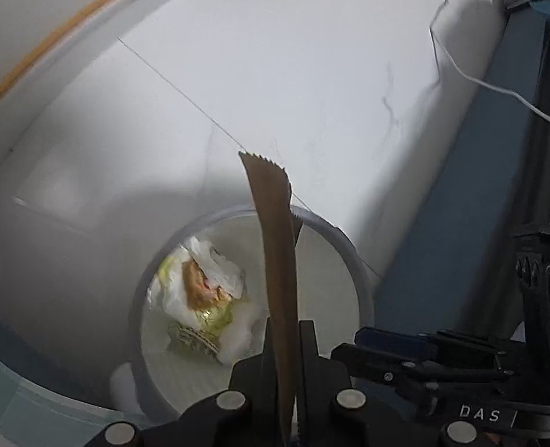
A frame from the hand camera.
Checking the brown snack packet located at (276, 254) against the spot at (83, 113), the farther from the camera turns out to be the spot at (83, 113).
Checking the spot at (335, 398) against the spot at (546, 379), the one with less depth is the spot at (335, 398).
The depth of the spot at (426, 409) is fourteen centimetres.
The spot at (49, 417) lies at roughly nineteen centimetres from the camera.
The distance separating the brown snack packet located at (276, 254) and the spot at (295, 46) is roughly fifty-five centimetres.
As for the spot at (295, 46) and the spot at (468, 14), the farther away is the spot at (468, 14).
The spot at (468, 14) and the spot at (546, 379) sit about one hundred three centimetres from each other.
